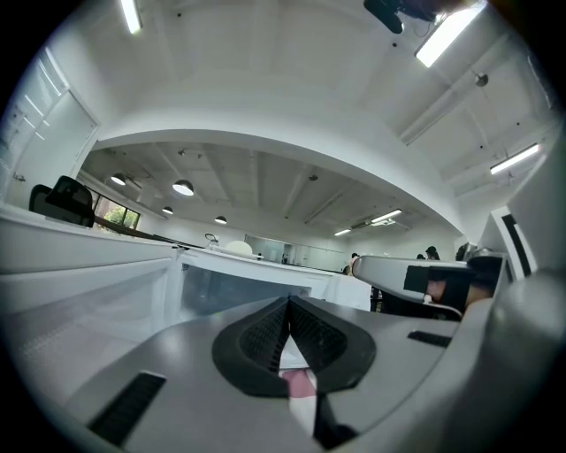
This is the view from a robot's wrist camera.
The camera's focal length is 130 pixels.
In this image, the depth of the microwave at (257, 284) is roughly 0.47 m.
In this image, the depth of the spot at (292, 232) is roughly 5.23 m.
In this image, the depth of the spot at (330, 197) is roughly 3.92 m.
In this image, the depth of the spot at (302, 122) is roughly 1.34 m.
